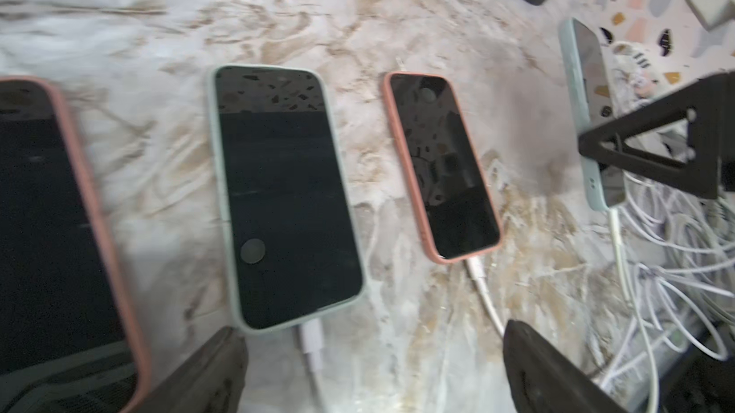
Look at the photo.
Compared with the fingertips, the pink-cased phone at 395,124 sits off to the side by 0.016 m to the right.
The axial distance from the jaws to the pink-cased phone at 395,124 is 0.160 m.
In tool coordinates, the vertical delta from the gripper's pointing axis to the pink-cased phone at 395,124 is 0.010 m up.
